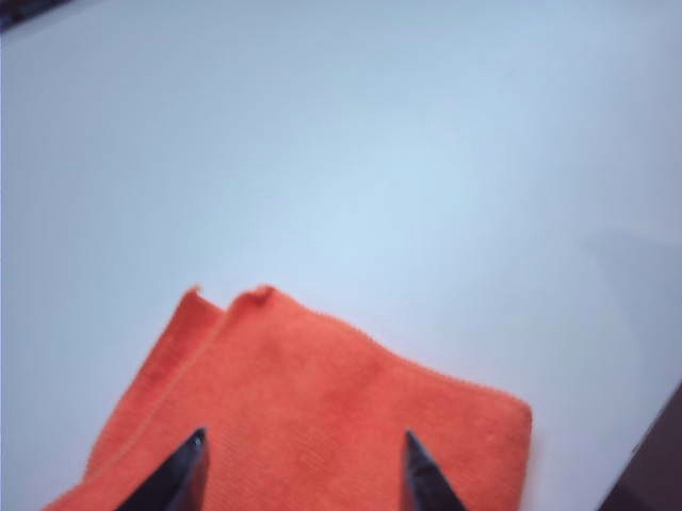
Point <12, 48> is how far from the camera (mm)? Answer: About 408 millimeters
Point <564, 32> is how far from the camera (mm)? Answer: About 386 millimeters
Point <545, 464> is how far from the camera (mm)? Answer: About 217 millimeters
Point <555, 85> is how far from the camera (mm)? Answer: About 352 millimeters
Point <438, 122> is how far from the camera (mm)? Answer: About 337 millimeters
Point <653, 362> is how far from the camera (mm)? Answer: About 240 millimeters
